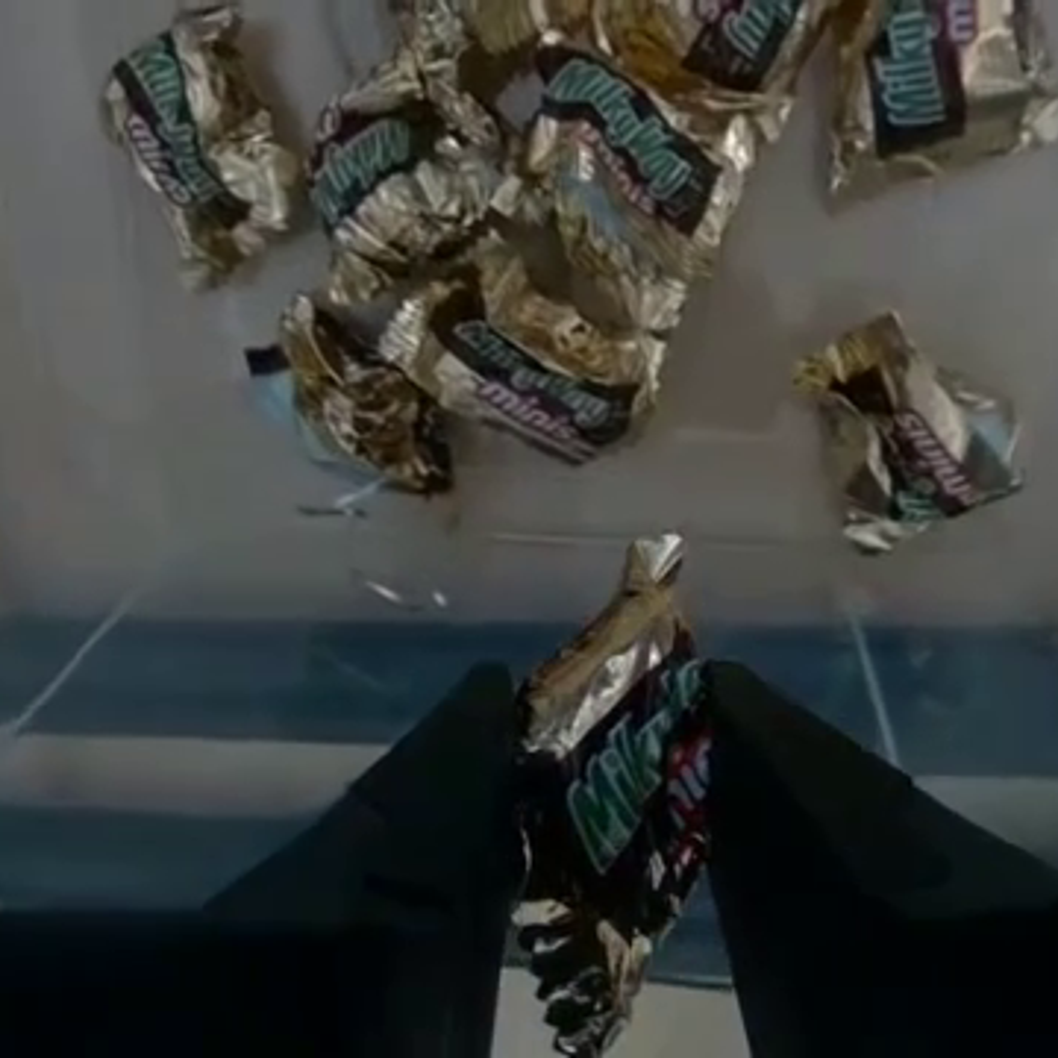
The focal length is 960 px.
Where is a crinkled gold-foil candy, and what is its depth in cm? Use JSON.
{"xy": [186, 116], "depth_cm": 16.5}
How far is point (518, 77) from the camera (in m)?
0.163
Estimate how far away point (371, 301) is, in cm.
18.4
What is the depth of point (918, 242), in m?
0.173
